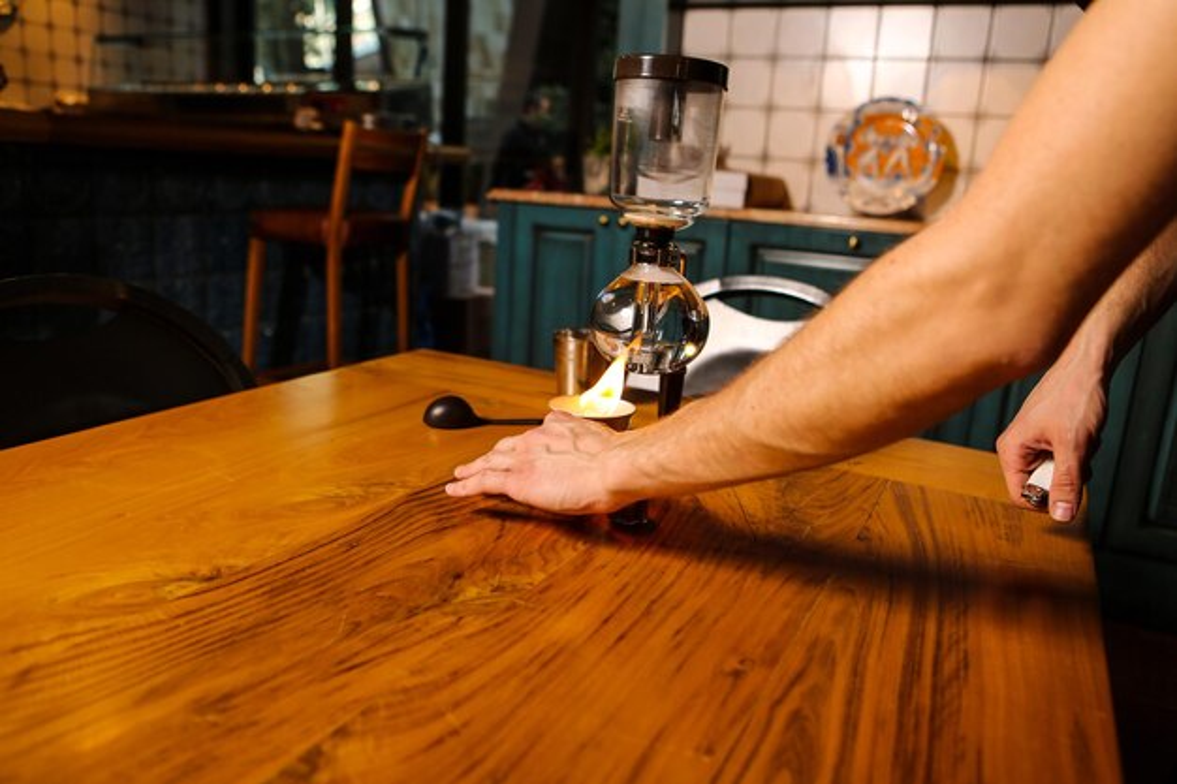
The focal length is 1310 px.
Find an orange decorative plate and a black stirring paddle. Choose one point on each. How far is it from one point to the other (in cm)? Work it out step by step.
Orange decorative plate: pixel (886, 155), depth ≈ 242.5 cm
Black stirring paddle: pixel (463, 416), depth ≈ 121.8 cm
Offset in the image plane ≈ 81.2 cm
Depth offset = 242.5 − 121.8 = 120.7 cm
Total distance = √(offset in the image plane² + depth offset²) = √(81.2² + 120.7²) = 145.5 cm
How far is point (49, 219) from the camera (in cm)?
236.9
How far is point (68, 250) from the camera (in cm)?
241.7
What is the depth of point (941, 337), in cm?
88.0
